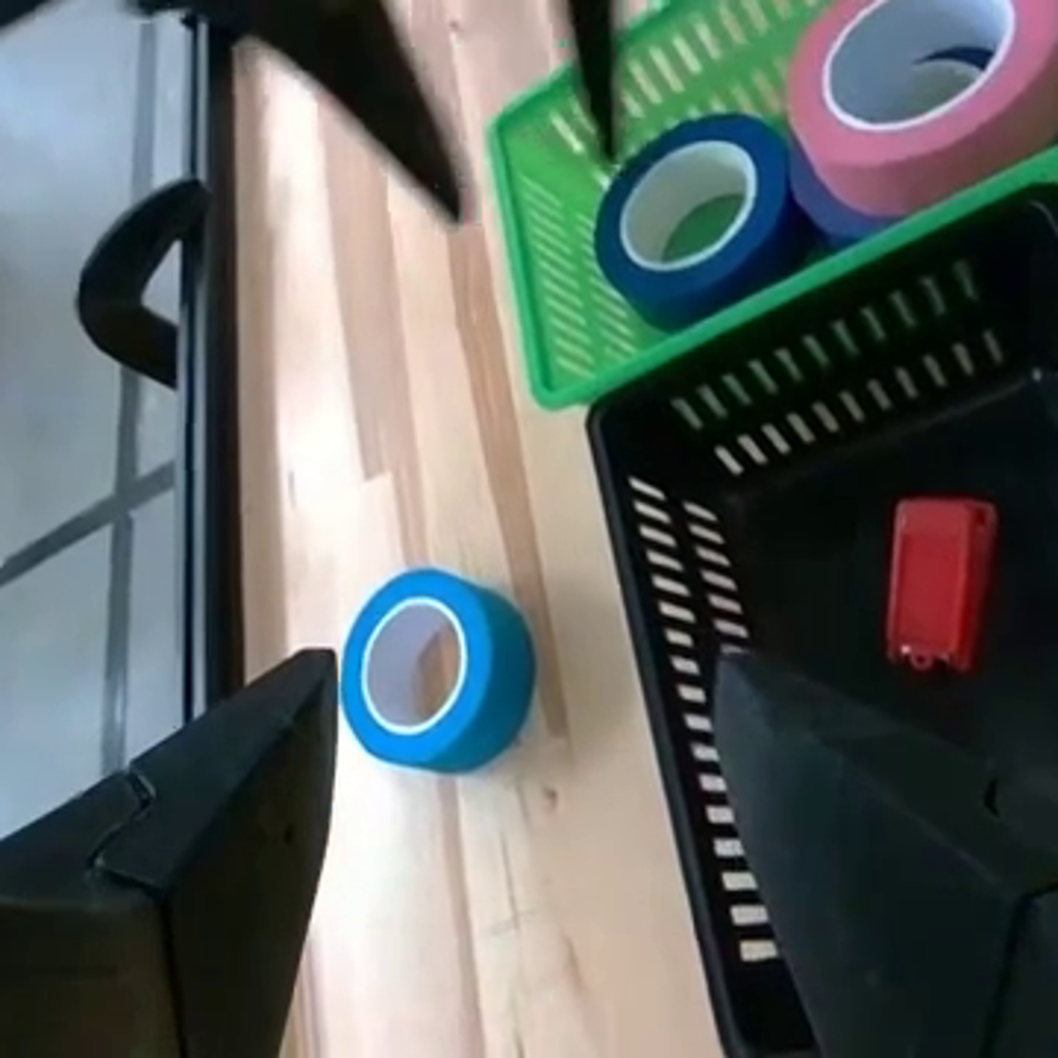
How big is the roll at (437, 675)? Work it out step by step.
True size ~ 5.7 cm
Edges: (412, 765), (465, 581)
Apparent size = sqrt((465 - 412)**2 + (765 - 581)**2) = 191 px
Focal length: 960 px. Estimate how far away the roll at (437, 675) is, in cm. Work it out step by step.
Depth = focal length * true size / apparent size = 960 * 5.7 / 191 = 28.6 cm
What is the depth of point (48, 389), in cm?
236.3
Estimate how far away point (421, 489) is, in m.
0.348
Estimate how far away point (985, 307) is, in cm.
21.6
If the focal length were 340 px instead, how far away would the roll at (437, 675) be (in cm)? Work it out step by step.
Depth = focal length * true size / apparent size = 340 * 5.7 / 191 = 10.1 cm
